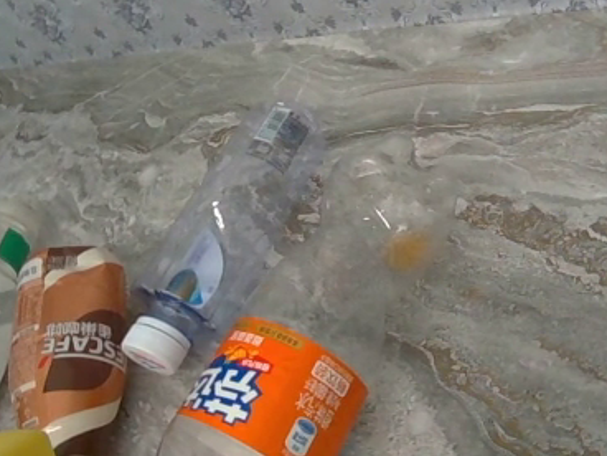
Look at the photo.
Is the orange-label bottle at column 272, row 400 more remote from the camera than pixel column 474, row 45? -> no
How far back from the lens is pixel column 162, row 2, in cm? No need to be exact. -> 62 cm
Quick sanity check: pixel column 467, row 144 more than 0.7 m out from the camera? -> no
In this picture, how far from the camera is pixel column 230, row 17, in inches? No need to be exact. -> 24 in
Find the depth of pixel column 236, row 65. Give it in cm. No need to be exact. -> 57 cm
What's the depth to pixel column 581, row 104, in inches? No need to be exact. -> 15 in
